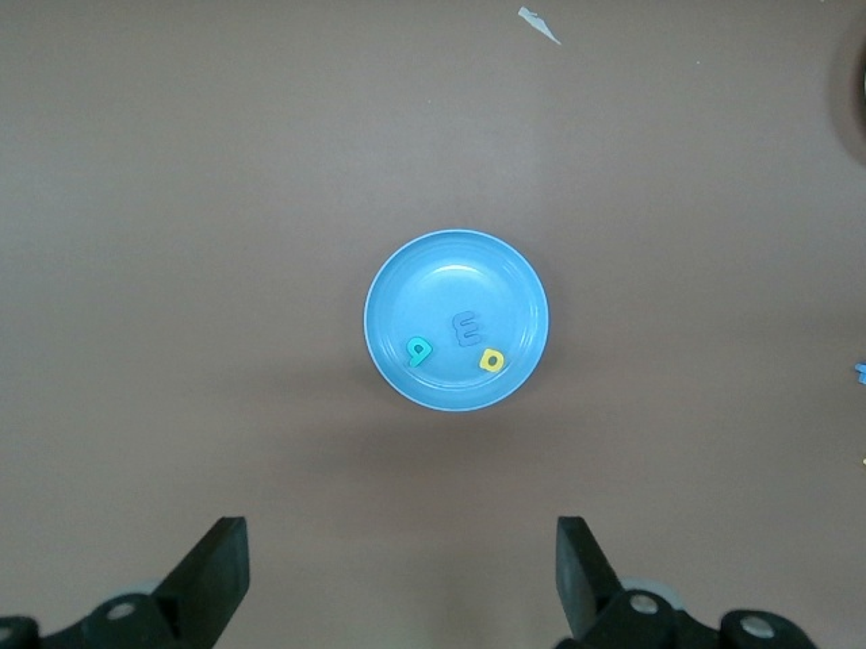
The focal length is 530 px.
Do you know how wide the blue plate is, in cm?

19.6

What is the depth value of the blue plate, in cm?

57.8

